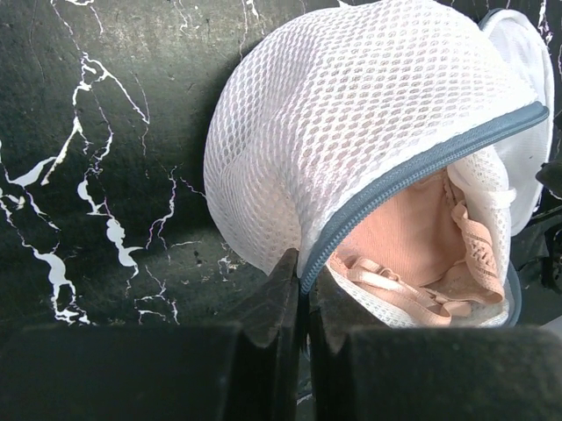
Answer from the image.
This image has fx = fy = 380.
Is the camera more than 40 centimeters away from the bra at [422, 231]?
No.
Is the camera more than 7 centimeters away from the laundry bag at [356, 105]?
Yes.
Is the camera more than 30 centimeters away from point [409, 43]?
No.
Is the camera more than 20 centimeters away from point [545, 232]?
Yes.
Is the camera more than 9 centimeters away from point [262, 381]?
No.
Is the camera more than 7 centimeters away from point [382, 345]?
No.
